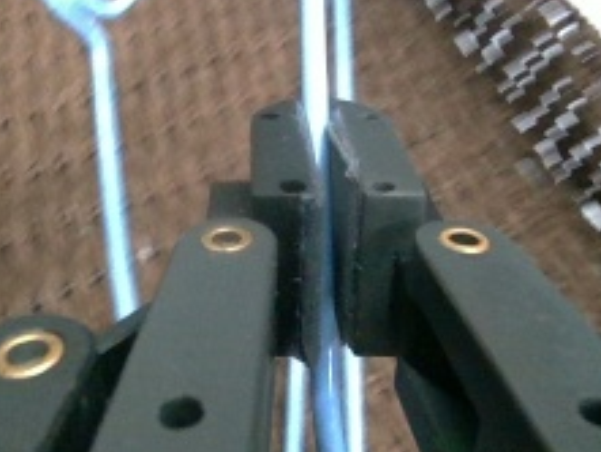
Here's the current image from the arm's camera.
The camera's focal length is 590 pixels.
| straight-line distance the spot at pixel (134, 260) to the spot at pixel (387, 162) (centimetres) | 14 |
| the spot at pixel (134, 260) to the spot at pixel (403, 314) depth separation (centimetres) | 12 |
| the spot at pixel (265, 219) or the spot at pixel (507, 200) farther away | spot at pixel (507, 200) |
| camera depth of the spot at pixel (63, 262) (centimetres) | 21 |
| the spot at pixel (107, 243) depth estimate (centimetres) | 21 |
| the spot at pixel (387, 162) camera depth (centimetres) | 9 |
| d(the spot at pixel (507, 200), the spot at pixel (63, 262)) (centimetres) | 18 |
